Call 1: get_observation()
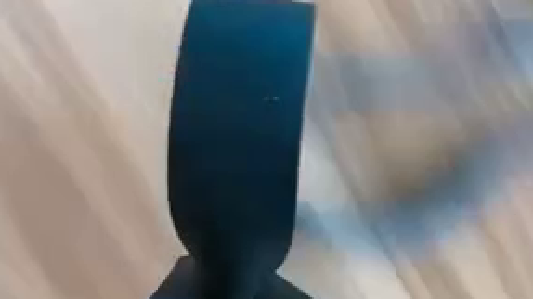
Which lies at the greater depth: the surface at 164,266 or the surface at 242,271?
The surface at 164,266 is more distant.

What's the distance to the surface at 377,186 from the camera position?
It's roughly 17.8 cm from the lens.

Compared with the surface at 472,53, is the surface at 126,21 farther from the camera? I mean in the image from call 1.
no

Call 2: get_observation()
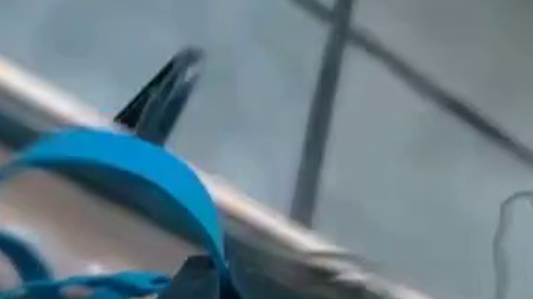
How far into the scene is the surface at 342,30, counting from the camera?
Around 197.2 cm.

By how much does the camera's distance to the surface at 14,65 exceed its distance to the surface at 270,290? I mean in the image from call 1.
Roughly 6.0 cm farther from the camera.

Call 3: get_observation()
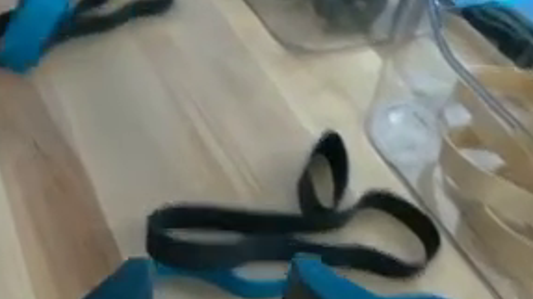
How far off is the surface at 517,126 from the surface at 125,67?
Just about 22.8 cm.

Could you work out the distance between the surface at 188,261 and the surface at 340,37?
The distance is about 22.9 cm.

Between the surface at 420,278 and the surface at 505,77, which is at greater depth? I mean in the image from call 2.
The surface at 505,77 is more distant.

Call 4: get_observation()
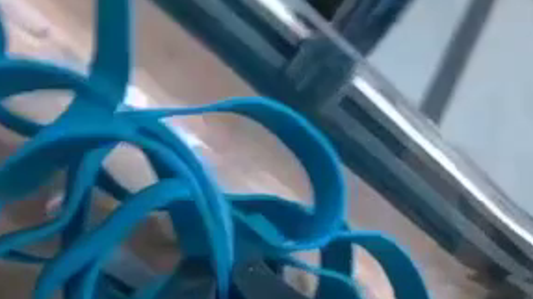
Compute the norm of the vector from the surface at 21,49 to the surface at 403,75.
About 138.4 cm.

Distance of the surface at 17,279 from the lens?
18.1 cm from the camera.

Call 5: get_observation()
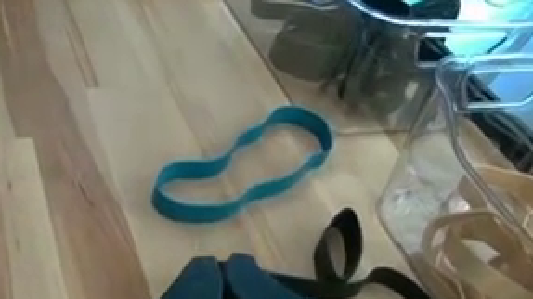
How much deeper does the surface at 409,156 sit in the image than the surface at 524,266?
Approximately 7.5 cm.

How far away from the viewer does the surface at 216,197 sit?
Somewhere near 37.8 cm.

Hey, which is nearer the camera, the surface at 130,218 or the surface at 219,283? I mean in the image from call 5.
The surface at 219,283 is in front.

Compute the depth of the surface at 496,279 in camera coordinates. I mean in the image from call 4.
Maybe 28.4 cm.

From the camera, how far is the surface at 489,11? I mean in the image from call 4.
About 171.9 cm from the camera.

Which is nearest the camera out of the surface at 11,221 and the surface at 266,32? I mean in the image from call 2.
The surface at 11,221.

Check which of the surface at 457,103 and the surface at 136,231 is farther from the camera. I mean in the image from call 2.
The surface at 457,103 is the farther one.

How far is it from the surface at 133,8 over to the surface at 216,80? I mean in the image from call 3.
Around 8.2 cm, point to point.

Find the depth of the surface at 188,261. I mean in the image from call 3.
Approximately 26.7 cm.

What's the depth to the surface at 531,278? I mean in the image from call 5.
The surface at 531,278 sits about 37.2 cm away.

